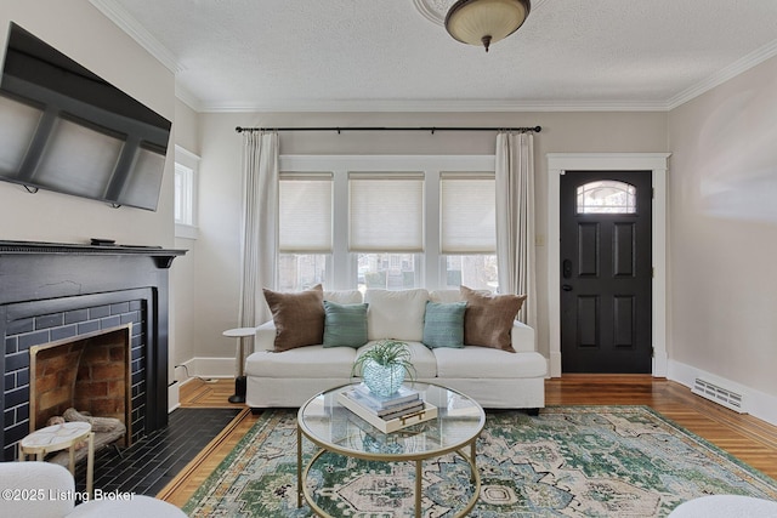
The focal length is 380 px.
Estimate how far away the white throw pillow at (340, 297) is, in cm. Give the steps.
Endpoints: (323, 297), (362, 297)
Actual span ≈ 35.7 cm
Span in pixels = 362 - 323 = 39 px
Depth = focal length · actual span / span in pixels = 380 · 35.7 / 39 = 347.8 cm
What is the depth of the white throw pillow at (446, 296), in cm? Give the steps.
Endpoints: (429, 297), (461, 295)
Actual span ≈ 29.8 cm
Span in pixels = √((461 - 429)² + (297 - 295)²) = 32 px
Depth = focal length · actual span / span in pixels = 380 · 29.8 / 32 = 353.9 cm
